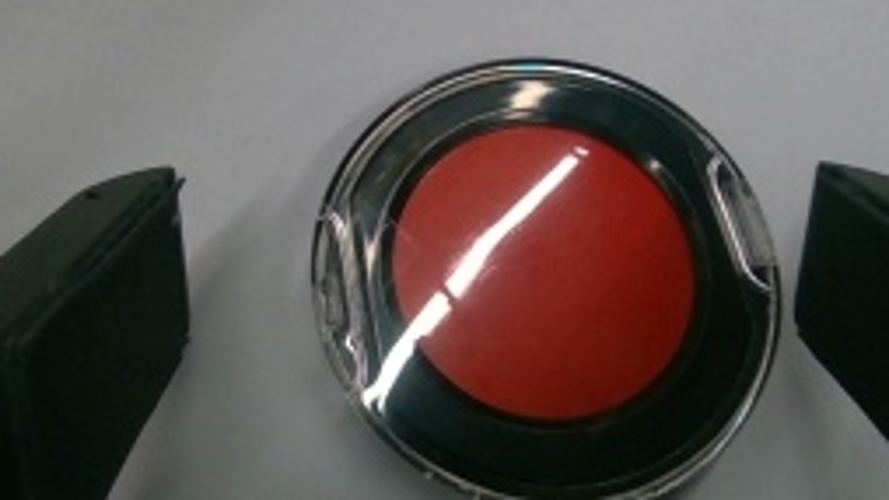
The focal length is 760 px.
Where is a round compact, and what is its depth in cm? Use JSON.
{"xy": [551, 274], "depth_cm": 10.1}
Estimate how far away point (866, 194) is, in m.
0.081
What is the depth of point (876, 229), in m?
0.078
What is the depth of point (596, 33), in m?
0.127
